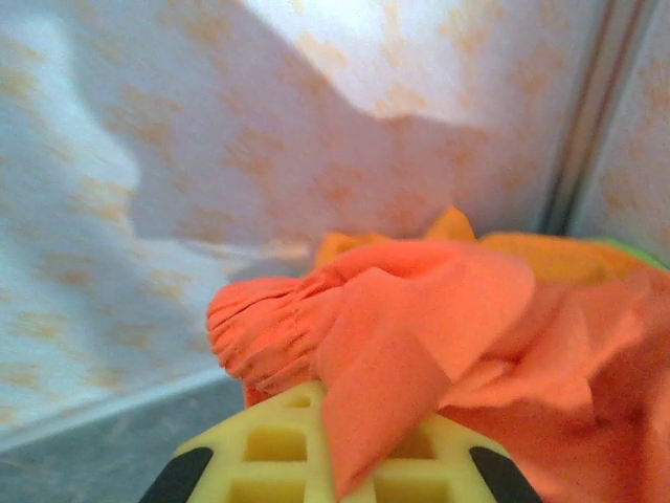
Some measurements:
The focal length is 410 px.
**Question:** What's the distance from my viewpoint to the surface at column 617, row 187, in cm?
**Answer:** In camera coordinates, the surface at column 617, row 187 has a depth of 44.5 cm.

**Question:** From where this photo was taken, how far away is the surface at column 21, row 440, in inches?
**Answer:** Measured from the camera, the surface at column 21, row 440 is 20.9 in away.

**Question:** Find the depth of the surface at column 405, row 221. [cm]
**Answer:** The surface at column 405, row 221 sits 49.2 cm from the camera.

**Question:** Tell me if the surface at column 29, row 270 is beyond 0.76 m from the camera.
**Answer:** No

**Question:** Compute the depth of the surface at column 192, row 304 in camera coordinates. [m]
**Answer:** Relative to the camera, the surface at column 192, row 304 sits at a depth of 0.487 m.

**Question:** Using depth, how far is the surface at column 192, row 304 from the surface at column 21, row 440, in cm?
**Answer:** The estimated distance from the surface at column 21, row 440 to the surface at column 192, row 304 is 30.7 cm.

